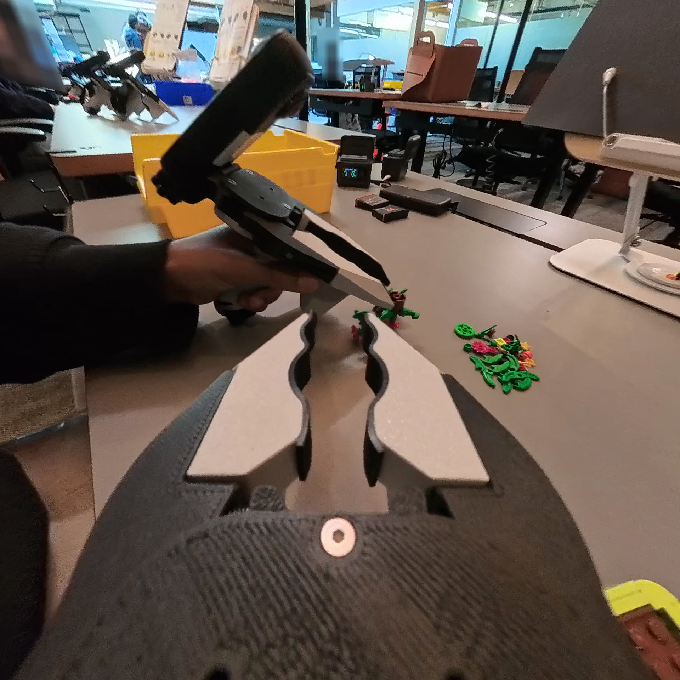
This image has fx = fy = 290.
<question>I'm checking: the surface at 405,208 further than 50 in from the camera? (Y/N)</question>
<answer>N</answer>
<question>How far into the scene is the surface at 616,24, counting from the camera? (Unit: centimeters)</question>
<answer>31.8 cm from the camera.</answer>
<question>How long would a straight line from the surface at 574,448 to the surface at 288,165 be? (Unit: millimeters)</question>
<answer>About 475 mm, straight-line.</answer>
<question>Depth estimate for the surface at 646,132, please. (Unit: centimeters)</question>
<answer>Depth: 29.1 cm.</answer>
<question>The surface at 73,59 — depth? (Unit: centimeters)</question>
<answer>Roughly 369.0 cm from the viewpoint.</answer>
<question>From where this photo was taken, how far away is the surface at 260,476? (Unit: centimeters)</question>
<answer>Around 6.4 cm.</answer>
